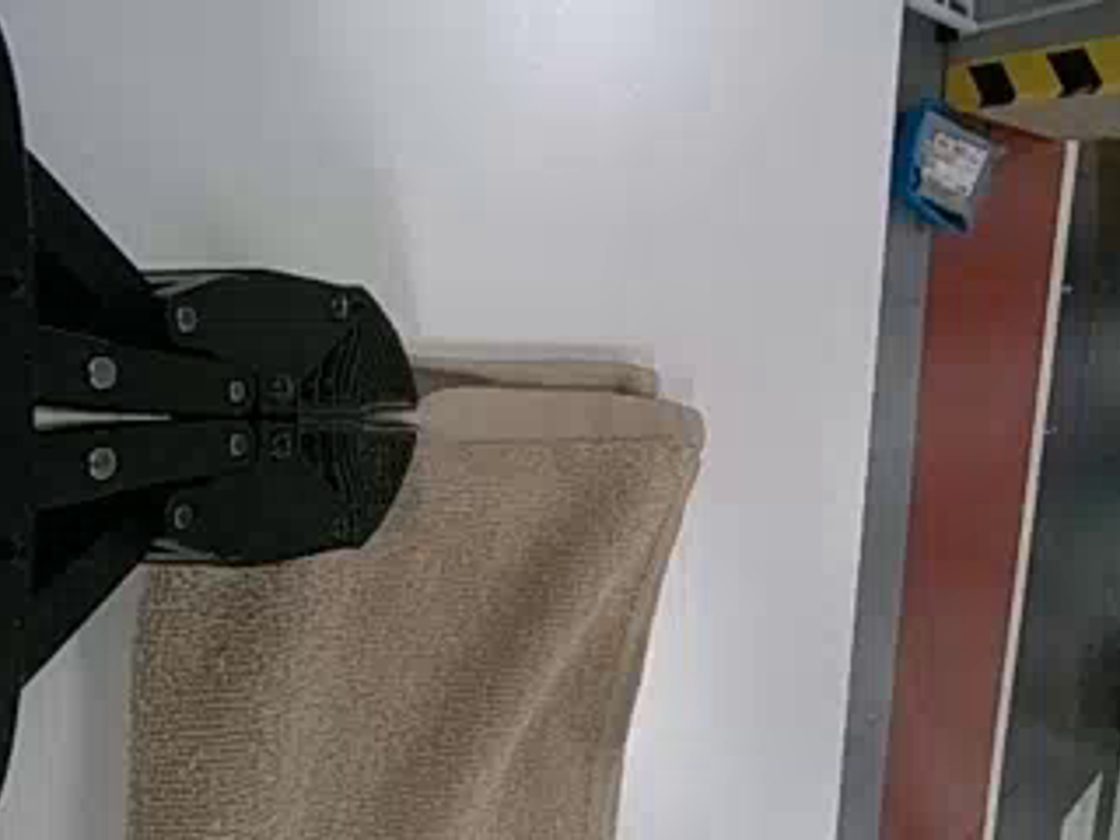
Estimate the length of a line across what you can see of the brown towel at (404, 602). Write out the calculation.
Real size: about 16.6 cm
Endpoints: (145, 602), (652, 602)
Size in pixels = 652 - 145 = 507 px
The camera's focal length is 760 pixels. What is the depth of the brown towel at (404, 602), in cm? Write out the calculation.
Distance from the camera = focal length * real size / size in pixels = 760 * 16.6 / 507 = 24.9 cm
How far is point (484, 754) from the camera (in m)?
0.247
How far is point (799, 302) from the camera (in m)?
0.336
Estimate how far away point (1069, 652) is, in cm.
350.1
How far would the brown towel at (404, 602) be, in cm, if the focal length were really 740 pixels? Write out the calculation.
Distance from the camera = focal length * real size / size in pixels = 740 * 16.6 / 507 = 24.2 cm
